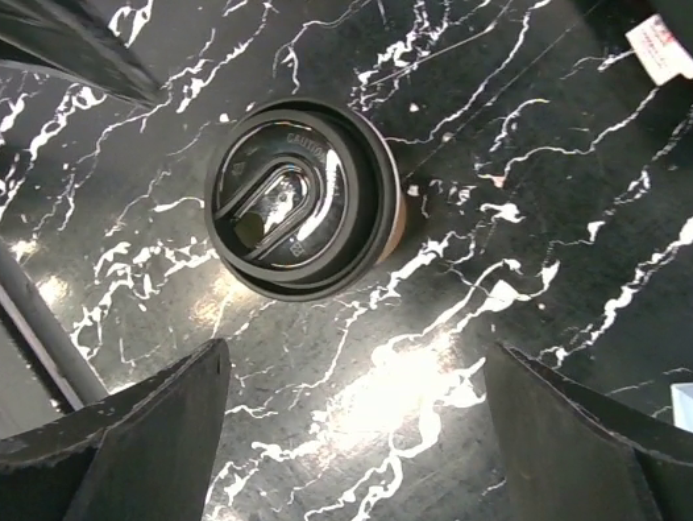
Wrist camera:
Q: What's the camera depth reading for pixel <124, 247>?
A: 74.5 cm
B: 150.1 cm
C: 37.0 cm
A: C
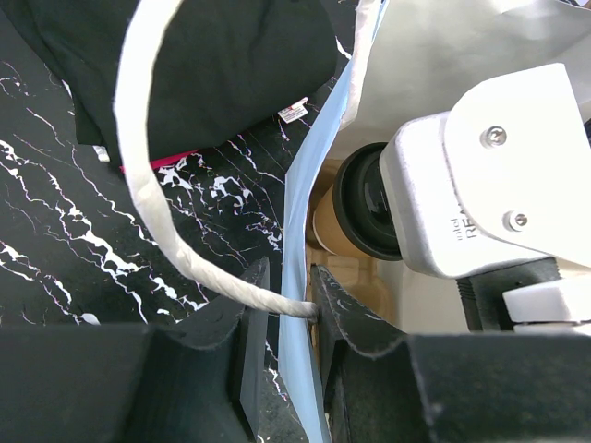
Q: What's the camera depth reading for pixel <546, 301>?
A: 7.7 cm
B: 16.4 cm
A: A
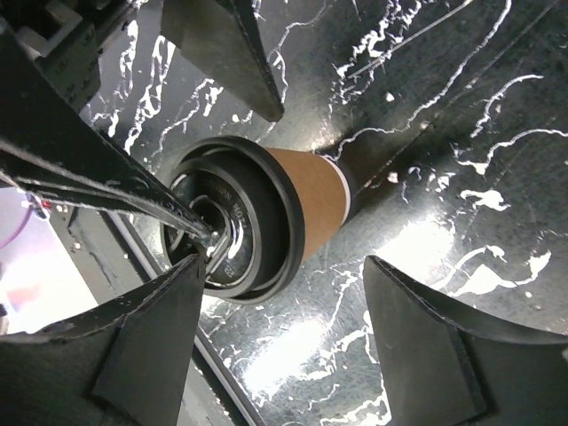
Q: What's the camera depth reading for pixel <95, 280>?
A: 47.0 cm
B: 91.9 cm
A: A
